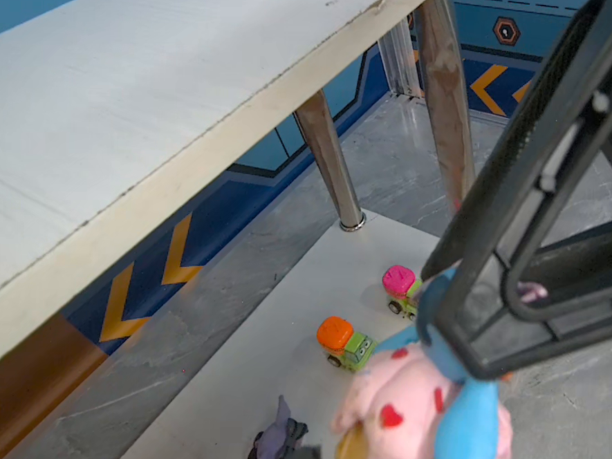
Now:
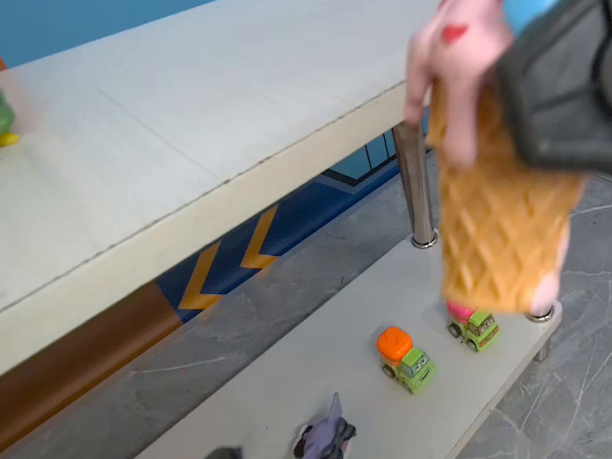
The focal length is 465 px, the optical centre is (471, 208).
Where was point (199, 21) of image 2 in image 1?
[40, 35]
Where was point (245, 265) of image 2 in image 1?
[167, 281]
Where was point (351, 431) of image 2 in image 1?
[302, 428]
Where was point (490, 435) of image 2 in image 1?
hidden
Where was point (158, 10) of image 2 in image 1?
out of view
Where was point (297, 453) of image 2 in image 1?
out of view
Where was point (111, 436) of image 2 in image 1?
out of view
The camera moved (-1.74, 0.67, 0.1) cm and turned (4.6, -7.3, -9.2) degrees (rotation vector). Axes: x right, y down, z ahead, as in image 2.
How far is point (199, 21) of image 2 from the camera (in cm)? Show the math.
In image 1: (40, 35)
Lens distortion: small, but non-square pixels can throw off triangulation
Depth ≈ 27.7 cm
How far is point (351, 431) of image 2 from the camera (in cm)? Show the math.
In image 1: (302, 428)
Lens distortion: small, but non-square pixels can throw off triangulation
Depth ≈ 34.7 cm
